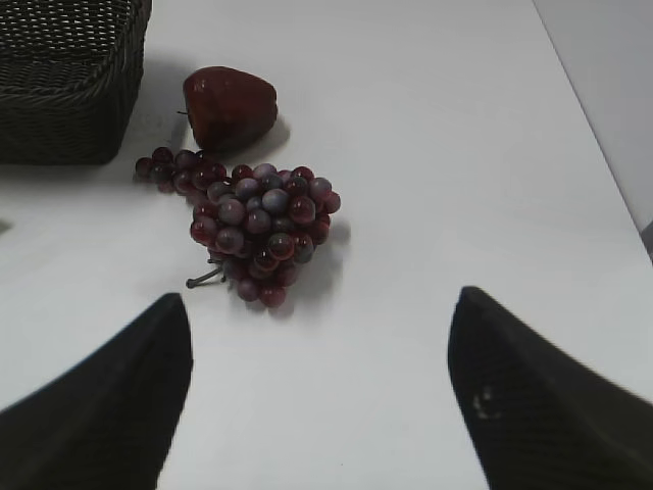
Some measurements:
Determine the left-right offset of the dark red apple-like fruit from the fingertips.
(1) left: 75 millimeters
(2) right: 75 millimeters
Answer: 1
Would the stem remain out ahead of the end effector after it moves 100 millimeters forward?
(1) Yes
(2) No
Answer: 1
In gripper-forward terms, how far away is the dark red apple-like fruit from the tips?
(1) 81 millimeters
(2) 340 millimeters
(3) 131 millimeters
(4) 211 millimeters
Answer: 2
